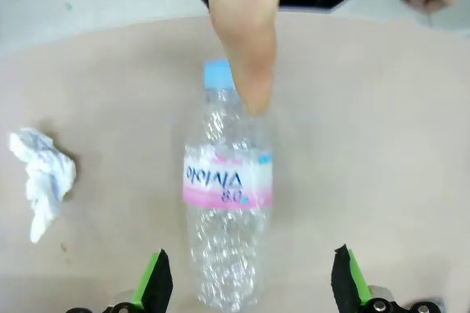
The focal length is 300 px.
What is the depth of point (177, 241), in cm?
22.9
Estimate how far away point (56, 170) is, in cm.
18.8
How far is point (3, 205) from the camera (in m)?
0.212
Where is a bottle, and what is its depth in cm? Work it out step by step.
Pixel: (227, 218)
Endpoints: (182, 184), (271, 187)
Span in the image = sqrt((271 - 182)**2 + (187 - 184)**2) = 89 px
True span ~ 5.5 cm
Depth = focal length * true span / span in the image = 300 * 5.5 / 89 = 18.5 cm
